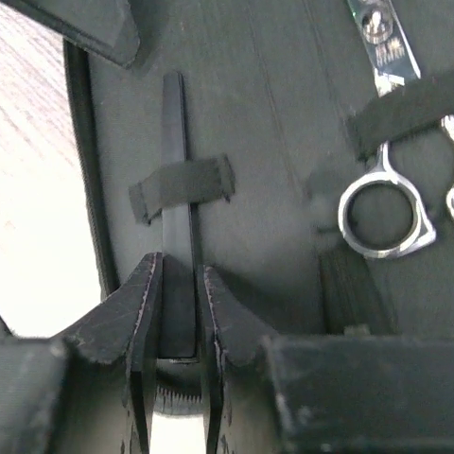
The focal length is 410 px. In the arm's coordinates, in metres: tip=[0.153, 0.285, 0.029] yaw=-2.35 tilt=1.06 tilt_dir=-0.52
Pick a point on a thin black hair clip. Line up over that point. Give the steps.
Thin black hair clip: at (175, 123)
Going straight down, the gripper lands at: (197, 275)
Offset right in the image ≈ -0.007 m
Offset up in the image ≈ 0.062 m
Image right, in the arm's axes = (cos(yaw), sin(yaw)) = (cos(-2.35), sin(-2.35)) = (-0.703, -0.711)
Image up, in the arm's axes = (-sin(yaw), cos(yaw)) = (0.711, -0.703)
Move = offset right × image right + offset up × image up = -0.007 × (-0.703, -0.711) + 0.062 × (0.711, -0.703) = (0.049, -0.039) m
New position = tip + move = (0.153, 0.285) + (0.049, -0.039) = (0.202, 0.246) m
Length of the move = √(0.049² + (-0.039)²) = 0.063 m
Lined up to begin with (within 0.02 m)? 0.063 ≥ 0.02, so no
